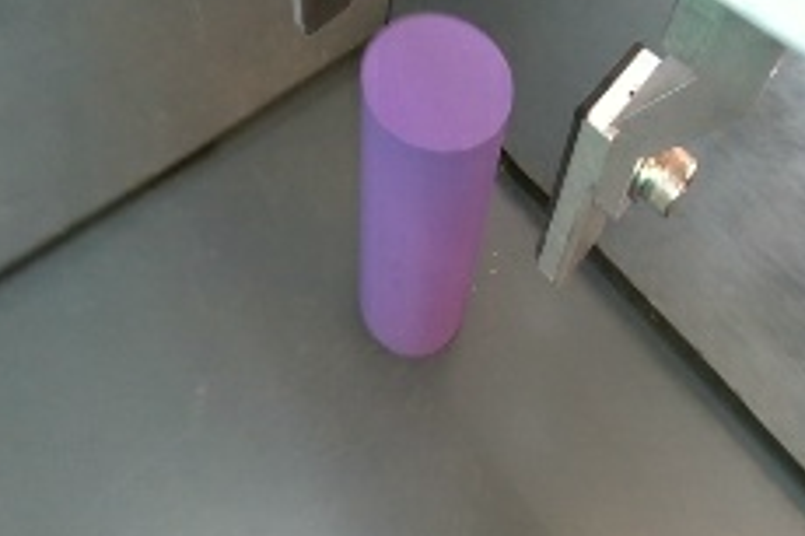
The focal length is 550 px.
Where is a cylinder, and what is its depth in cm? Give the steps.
Location: (435, 89)
Endpoints: (362, 185), (491, 185)
Size in the image = 491 - 362 = 129 px
True size ≈ 4.5 cm
Depth = focal length · true size / size in the image = 550 · 4.5 / 129 = 19.2 cm
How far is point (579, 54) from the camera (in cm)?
27.4
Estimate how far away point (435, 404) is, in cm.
23.3
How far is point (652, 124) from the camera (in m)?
0.10
